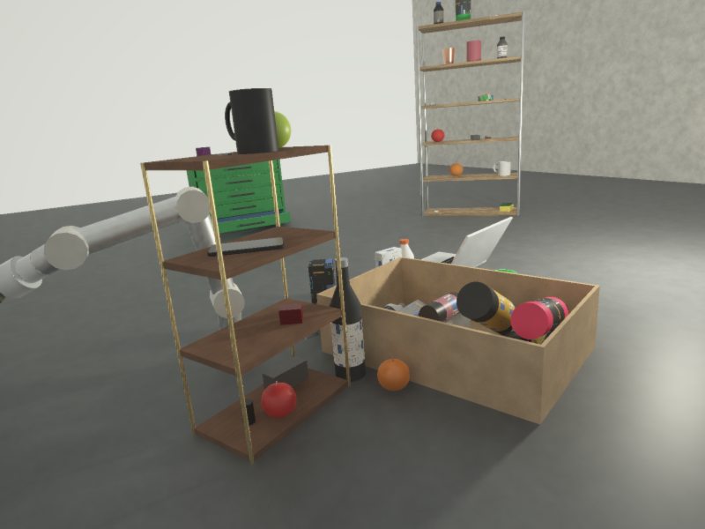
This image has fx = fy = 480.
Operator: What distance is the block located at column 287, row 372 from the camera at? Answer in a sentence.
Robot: Relative to the camera, the block located at column 287, row 372 sits at a depth of 112.1cm.
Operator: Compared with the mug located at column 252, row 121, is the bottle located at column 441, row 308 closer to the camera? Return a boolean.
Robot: False
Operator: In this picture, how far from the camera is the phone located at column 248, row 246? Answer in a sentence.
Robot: The camera is separated from the phone located at column 248, row 246 by 93.5cm.
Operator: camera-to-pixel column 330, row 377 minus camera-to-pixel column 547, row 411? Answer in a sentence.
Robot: Pixel column 330, row 377 is farther from the camera than pixel column 547, row 411 by 18.1cm.
